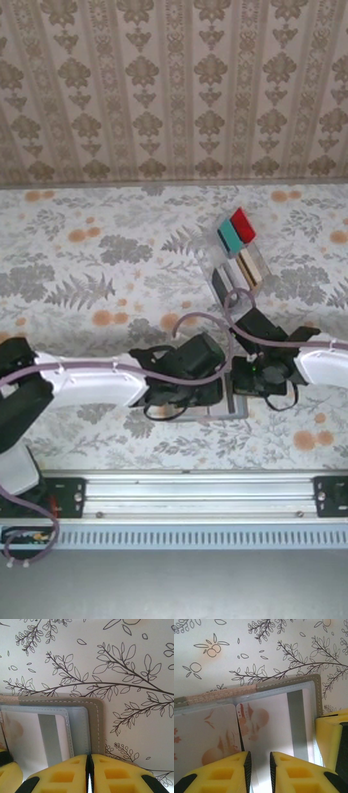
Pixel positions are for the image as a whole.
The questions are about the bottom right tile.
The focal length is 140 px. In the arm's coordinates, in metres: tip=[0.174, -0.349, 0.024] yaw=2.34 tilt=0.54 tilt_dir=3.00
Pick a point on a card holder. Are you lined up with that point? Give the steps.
Card holder: pixel (317, 693)
Spot straight below the gripper: (257, 755)
Offset right in the picture: about 0.057 m
Offset up in the picture: about 0.041 m
Picture right, in the arm's axes = (cos(yaw), sin(yaw)) = (cos(2.34), sin(2.34)) = (-0.696, 0.718)
Picture up, in the arm's axes = (-sin(yaw), cos(yaw)) = (-0.718, -0.696)
Move = offset right * picture right + offset up * picture up = 0.057 * (-0.696, 0.718) + 0.041 * (-0.718, -0.696) = (-0.069, 0.012) m
Goal = tip + move = (0.174, -0.349) + (-0.069, 0.012) = (0.105, -0.337) m
Length of the move = sqrt((-0.069)^2 + 0.012^2) = 0.070 m
Lined up (within 0.02 m)? 0.070 >= 0.02, so no
